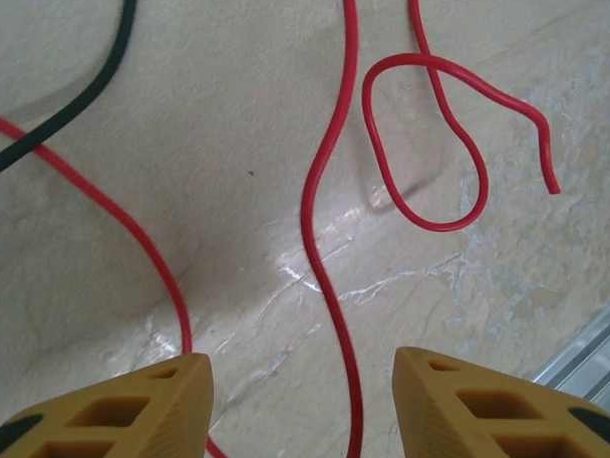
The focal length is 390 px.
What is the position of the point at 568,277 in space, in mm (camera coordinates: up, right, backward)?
(-24, 130, -195)

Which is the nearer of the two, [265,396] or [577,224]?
[265,396]

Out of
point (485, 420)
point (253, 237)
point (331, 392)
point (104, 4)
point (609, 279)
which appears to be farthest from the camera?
point (609, 279)

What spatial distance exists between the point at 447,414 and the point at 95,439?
0.055 meters

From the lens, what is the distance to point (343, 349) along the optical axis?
148 mm

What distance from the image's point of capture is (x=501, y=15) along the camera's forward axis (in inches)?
5.84

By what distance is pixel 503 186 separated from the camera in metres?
0.166

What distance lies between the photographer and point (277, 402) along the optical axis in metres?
0.142

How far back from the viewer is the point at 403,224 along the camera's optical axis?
5.86 inches

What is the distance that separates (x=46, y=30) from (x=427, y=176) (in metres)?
0.127

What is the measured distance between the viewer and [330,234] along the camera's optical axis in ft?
0.451

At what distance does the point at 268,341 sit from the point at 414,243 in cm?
6.7

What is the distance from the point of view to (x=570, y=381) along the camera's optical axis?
0.212 meters

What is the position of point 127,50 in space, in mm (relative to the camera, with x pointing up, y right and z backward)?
(48, -47, -102)

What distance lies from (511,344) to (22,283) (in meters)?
0.198

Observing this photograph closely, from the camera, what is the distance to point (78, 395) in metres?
0.071

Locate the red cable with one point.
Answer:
[310,235]

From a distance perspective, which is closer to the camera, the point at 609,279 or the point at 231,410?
the point at 231,410
